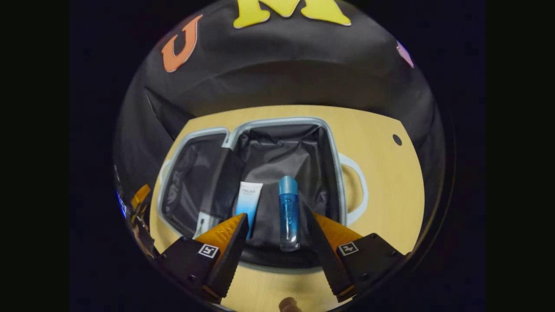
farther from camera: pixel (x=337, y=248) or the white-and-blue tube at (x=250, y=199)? It's the white-and-blue tube at (x=250, y=199).
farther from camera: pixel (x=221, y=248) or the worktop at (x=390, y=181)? It's the worktop at (x=390, y=181).
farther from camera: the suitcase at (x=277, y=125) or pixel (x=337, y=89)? It's pixel (x=337, y=89).
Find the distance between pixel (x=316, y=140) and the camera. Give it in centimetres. It's about 31.9 cm away.
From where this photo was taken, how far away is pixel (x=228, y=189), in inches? The camera is 10.0 in from pixel (x=228, y=189).
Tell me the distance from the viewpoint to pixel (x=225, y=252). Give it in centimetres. Its depth is about 6.6 cm.
